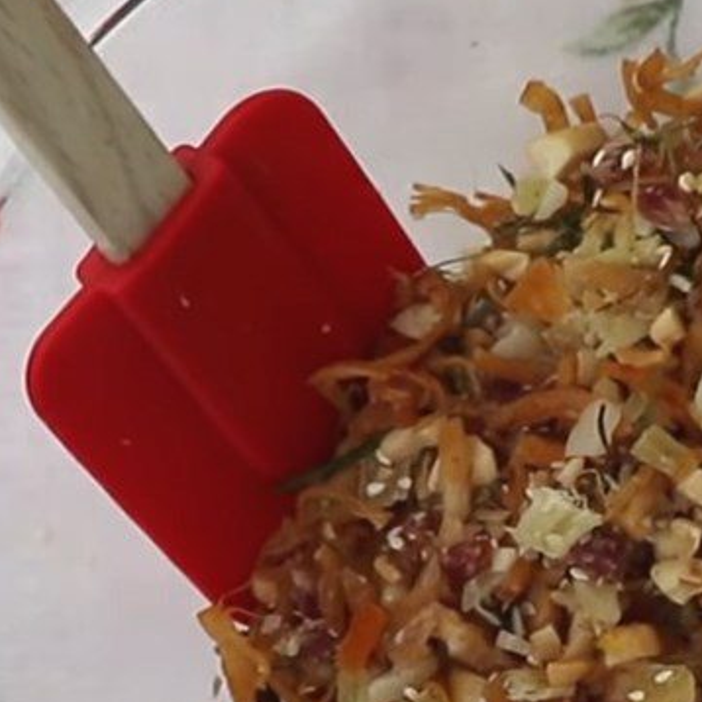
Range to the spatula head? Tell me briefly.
The spatula head has a depth from the camera of 16 inches.
